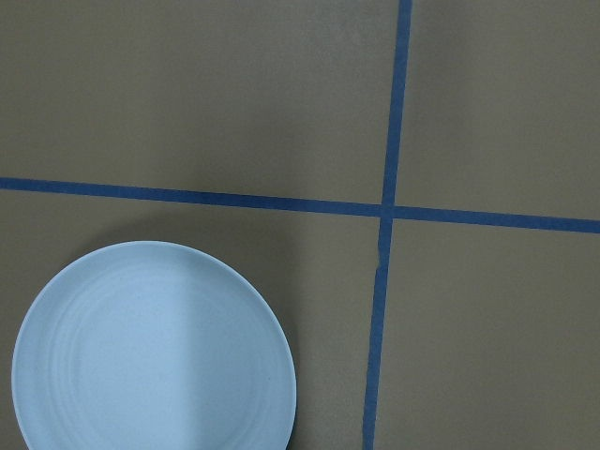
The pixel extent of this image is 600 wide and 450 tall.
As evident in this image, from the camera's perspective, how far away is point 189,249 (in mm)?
331

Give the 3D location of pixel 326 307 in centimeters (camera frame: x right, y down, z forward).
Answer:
(2.1, 6.7, 35.0)

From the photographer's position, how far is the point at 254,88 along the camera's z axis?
13.65 inches

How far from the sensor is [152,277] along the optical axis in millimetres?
351

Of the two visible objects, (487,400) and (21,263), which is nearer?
(487,400)

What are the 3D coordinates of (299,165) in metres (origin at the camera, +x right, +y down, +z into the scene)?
(-0.001, -0.046, 0.346)

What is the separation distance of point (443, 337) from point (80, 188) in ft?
1.050

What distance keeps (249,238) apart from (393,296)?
124 millimetres

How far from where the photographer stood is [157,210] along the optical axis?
0.358 m

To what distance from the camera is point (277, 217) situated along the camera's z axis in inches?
13.77

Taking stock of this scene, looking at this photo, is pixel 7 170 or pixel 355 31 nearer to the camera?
pixel 355 31

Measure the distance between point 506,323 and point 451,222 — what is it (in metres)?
0.090

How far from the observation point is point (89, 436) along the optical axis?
356 millimetres

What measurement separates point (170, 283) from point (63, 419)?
14.3cm

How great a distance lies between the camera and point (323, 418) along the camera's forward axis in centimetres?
35.5

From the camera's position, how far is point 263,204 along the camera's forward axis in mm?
350

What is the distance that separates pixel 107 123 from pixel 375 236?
238 millimetres

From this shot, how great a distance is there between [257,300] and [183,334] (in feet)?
0.248

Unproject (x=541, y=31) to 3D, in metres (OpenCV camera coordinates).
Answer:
(0.183, -0.146, 0.329)

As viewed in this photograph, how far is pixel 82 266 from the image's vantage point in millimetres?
337
